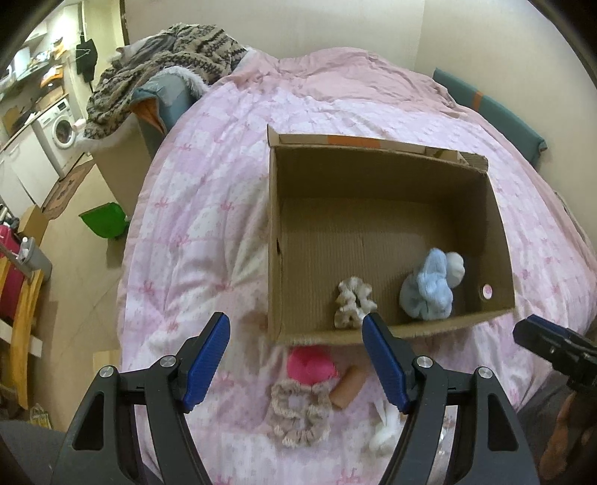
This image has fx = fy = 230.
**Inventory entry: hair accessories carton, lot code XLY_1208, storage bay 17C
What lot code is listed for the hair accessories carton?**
XLY_1208

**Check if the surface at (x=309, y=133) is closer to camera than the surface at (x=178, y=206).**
nope

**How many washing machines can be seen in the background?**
Just one

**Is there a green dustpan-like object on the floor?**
Yes, there is

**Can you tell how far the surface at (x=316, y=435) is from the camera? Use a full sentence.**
The distance from the camera to the surface at (x=316, y=435) is 17.2 cm.

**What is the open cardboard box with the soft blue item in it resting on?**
It is resting on a bed with pink and white patterned bedding.

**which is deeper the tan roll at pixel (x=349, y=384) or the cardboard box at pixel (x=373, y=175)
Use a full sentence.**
Ranking the tan roll at pixel (x=349, y=384) and the cardboard box at pixel (x=373, y=175) by depth, the farther comes out as the cardboard box.

